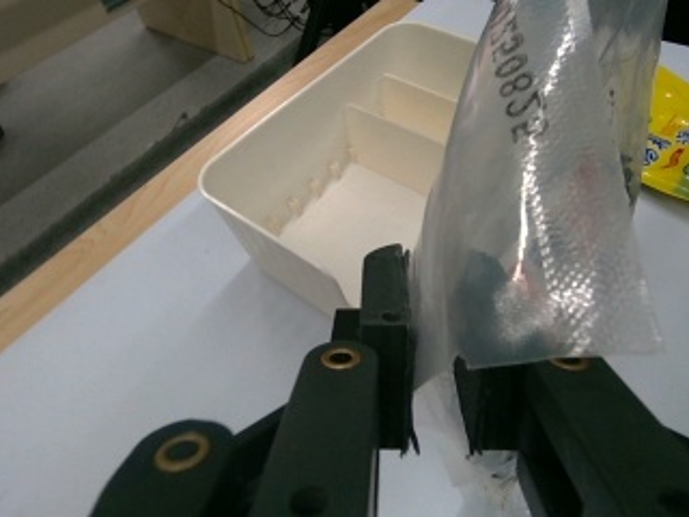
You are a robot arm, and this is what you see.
Question: Okay, the surface at (87, 93) versus the surface at (287, 117): which one's closer to the camera?
Answer: the surface at (287, 117)

Question: How far from the camera would you say the white divided tray near (278, 194) is in mm? Roughly is fine.
Answer: 369 millimetres

Question: Camera distance of the surface at (638, 59) in mm? Roughly is fine.
Answer: 86 millimetres

Question: What distance is there between the white divided tray near (278, 194) and the table near (117, 356) in mm? Roughly is fine.
Answer: 164 millimetres

Question: I'd like to know which is nearer the camera: the surface at (571, 257) or the surface at (679, 298).
Answer: the surface at (571, 257)

Question: As seen in the photo, which lies farther from the camera: the surface at (528, 399) or the table near (117, 356)?
Answer: the table near (117, 356)

